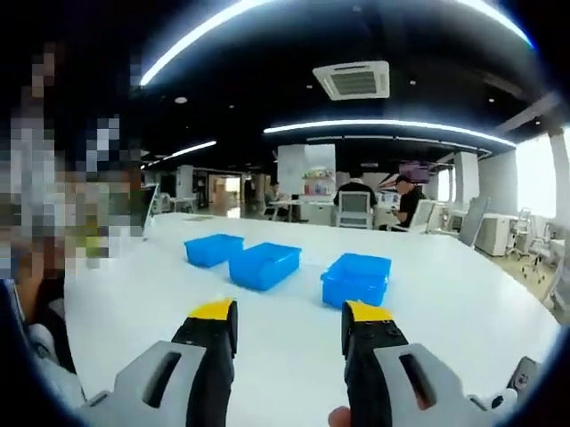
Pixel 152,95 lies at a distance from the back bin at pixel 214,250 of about 10.9 feet.
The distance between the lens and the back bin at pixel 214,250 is 1.6 feet.
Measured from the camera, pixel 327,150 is 13.0 feet away.
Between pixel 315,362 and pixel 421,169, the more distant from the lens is pixel 421,169.
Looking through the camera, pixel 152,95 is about 6.7 feet away.
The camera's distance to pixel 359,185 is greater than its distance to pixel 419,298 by 7.4 feet.
